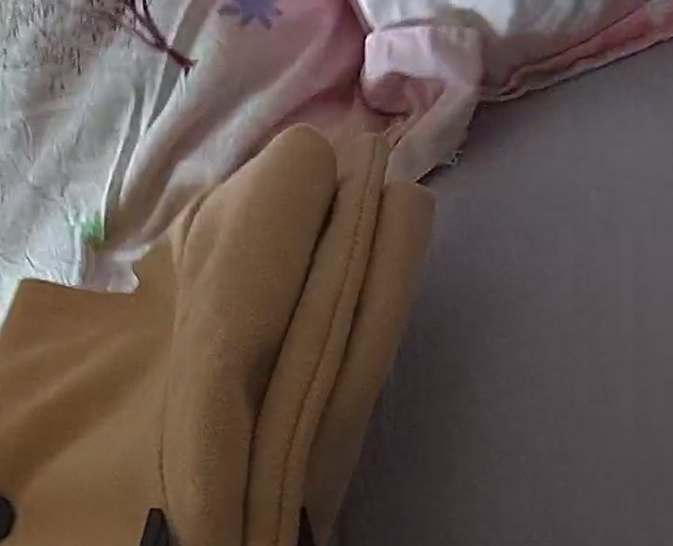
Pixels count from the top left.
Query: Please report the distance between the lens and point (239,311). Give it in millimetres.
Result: 130
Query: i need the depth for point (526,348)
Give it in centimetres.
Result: 16.5
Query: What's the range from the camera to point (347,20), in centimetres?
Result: 24.8
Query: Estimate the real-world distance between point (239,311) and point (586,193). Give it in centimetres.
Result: 12.7
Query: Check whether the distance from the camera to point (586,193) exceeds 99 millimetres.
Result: Yes.
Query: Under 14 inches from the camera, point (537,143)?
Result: Yes.
